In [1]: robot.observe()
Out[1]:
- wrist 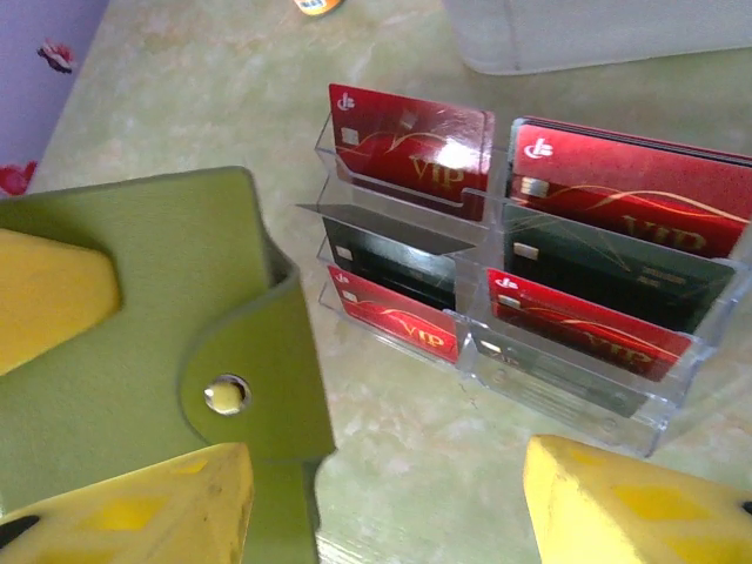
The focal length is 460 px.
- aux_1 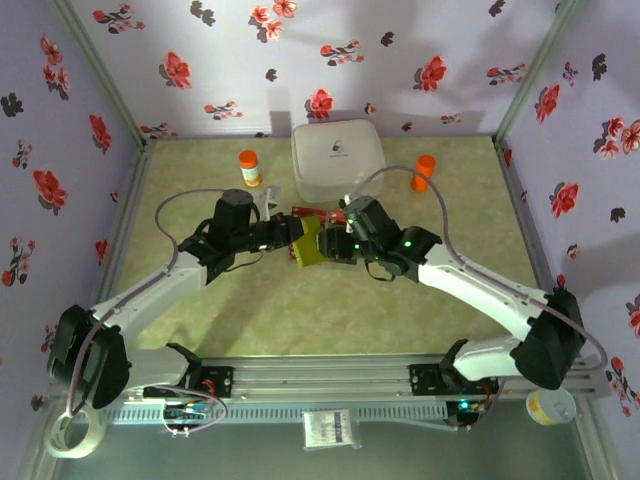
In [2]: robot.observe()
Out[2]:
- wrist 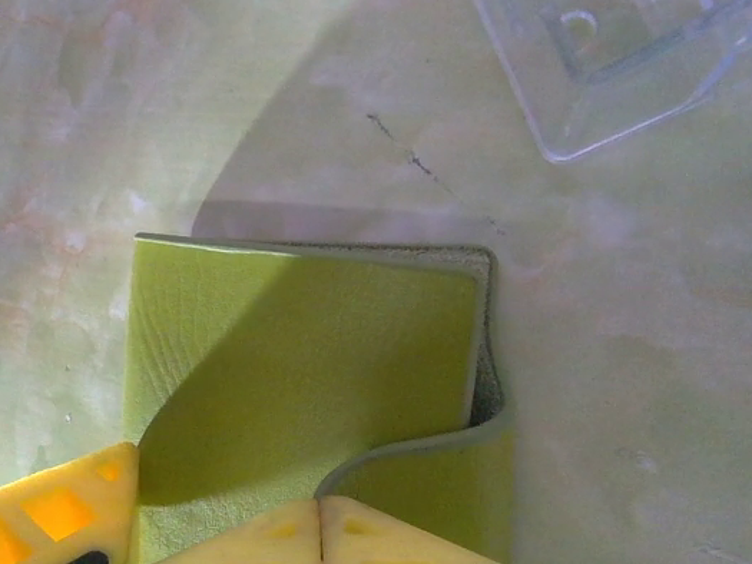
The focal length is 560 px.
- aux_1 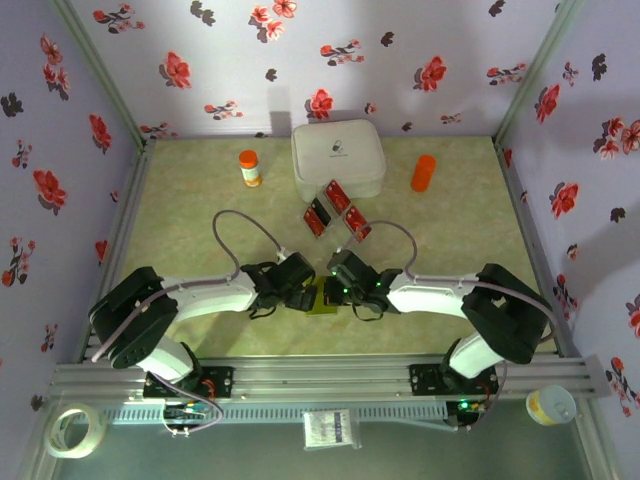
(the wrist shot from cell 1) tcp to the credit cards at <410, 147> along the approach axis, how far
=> approx. 16.2 cm
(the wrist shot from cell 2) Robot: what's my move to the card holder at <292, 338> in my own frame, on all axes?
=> 0.5 cm left, then 2.4 cm up, then 2.2 cm forward
